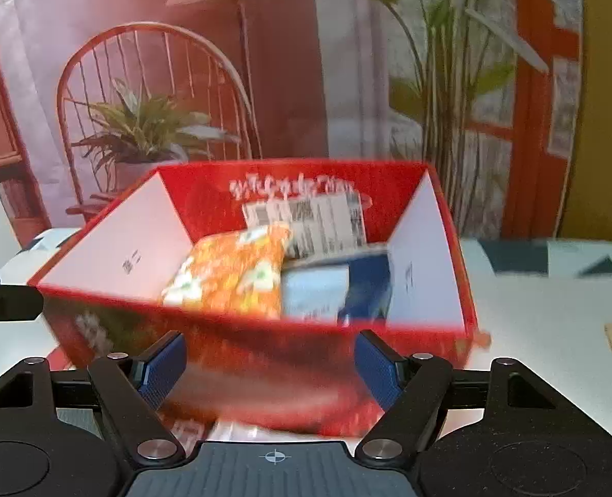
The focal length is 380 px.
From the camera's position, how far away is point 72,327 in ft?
0.810

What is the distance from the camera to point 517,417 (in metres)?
0.062

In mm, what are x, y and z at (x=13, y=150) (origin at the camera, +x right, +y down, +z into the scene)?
(-673, -232, 683)

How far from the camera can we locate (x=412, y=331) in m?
0.183

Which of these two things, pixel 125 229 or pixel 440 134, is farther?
pixel 440 134

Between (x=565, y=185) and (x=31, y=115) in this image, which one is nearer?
(x=565, y=185)

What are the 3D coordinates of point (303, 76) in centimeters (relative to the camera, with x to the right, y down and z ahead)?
(0.0, -25.0, 52.1)

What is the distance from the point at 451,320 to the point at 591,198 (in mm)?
495

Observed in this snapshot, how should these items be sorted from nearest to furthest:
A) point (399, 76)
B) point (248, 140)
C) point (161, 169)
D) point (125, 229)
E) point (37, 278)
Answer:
point (37, 278)
point (125, 229)
point (161, 169)
point (399, 76)
point (248, 140)

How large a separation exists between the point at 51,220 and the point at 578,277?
103.9 centimetres

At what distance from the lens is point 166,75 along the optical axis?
549mm

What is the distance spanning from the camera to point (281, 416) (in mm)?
249

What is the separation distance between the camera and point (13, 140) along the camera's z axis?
26.31 inches

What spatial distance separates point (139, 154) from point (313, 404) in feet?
1.907

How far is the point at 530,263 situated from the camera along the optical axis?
42.8 cm

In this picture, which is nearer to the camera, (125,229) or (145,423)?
(145,423)

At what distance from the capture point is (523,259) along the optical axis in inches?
17.32

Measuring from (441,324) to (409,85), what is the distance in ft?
1.308

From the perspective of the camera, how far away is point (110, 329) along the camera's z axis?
234 millimetres

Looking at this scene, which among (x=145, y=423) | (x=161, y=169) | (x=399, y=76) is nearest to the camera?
(x=145, y=423)

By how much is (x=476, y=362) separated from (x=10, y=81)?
3.104 ft

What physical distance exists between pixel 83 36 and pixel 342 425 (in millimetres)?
704

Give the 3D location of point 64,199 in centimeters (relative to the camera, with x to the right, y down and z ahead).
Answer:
(-53.8, -11.2, 73.8)
